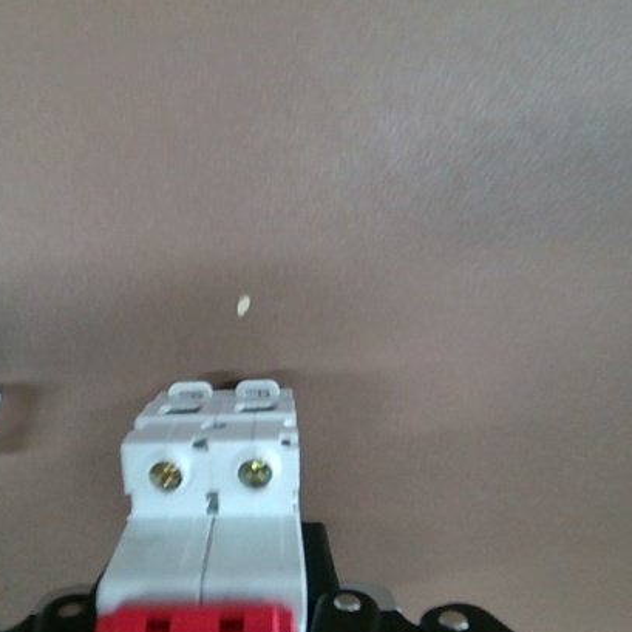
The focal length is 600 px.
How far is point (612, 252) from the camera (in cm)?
15.6
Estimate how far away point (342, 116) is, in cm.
15.1
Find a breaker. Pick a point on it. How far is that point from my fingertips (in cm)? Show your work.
Where the fingertips would meet: at (225, 553), depth ≈ 16.4 cm
Breaker: at (210, 541), depth ≈ 11.7 cm
Ahead = object depth - fingertip depth = 11.7 - 16.4 = -4.7 cm
Right of the fingertips ≈ 0.0 cm
Down from the fingertips ≈ -2.0 cm
Distance = √(ahead² + right² + down²) = √((-4.7)² + 0.0² + (-2.0)²) = 5.1 cm
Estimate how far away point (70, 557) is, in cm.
17.4
